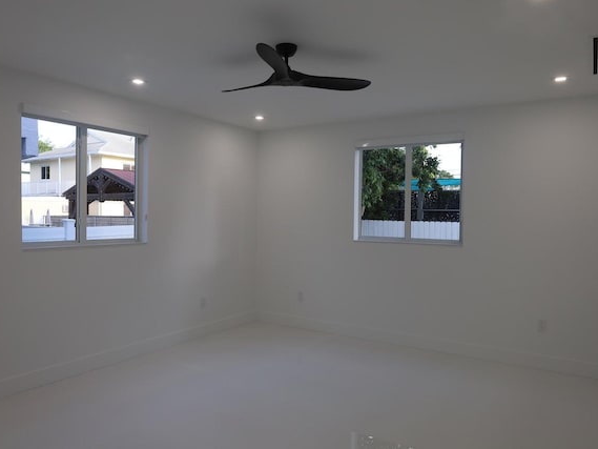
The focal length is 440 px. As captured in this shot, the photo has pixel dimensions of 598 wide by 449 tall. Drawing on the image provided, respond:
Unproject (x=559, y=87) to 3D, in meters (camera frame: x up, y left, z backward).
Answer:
(1.12, -2.13, -3.67)

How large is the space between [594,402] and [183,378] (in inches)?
126

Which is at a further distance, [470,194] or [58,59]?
[470,194]

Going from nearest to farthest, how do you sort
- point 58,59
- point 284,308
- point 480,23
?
point 480,23 → point 58,59 → point 284,308

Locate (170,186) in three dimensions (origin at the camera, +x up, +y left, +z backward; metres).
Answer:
(0.39, 1.32, -4.55)

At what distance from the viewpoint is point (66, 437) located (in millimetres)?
2652

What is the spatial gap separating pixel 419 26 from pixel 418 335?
10.5ft

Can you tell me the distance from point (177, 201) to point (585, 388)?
4062mm

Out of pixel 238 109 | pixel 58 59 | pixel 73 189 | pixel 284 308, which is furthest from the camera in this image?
pixel 284 308

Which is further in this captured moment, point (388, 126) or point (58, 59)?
point (388, 126)

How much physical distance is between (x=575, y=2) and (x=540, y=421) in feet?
8.45

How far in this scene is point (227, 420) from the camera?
2.94 metres

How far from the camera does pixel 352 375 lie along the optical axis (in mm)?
3836

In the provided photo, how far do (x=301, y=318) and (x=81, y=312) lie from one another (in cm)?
255

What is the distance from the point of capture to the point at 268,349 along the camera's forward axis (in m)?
4.52

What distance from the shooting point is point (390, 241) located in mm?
4907

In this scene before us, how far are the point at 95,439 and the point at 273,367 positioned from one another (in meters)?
1.68

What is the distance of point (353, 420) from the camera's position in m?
2.99

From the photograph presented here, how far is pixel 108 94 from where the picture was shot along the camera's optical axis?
394 cm

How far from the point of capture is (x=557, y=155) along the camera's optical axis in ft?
13.3

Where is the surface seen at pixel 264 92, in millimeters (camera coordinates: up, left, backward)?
(1155, 303, -3861)

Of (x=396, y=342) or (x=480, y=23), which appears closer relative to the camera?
(x=480, y=23)

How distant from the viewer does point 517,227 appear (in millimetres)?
4216
